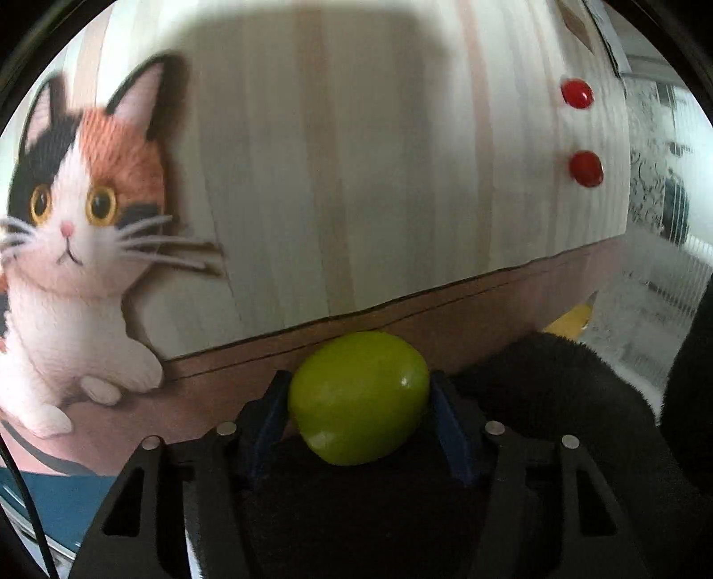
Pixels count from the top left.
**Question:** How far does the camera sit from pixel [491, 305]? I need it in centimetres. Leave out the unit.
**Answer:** 14.9

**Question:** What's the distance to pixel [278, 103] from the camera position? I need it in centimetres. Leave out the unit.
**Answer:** 6.8

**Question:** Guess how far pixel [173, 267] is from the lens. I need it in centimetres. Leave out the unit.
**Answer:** 7.8

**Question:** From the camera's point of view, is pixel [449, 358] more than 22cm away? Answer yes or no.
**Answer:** no

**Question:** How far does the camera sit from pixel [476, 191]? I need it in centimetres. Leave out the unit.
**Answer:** 11.1

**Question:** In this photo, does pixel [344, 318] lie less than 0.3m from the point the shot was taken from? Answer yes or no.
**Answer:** yes

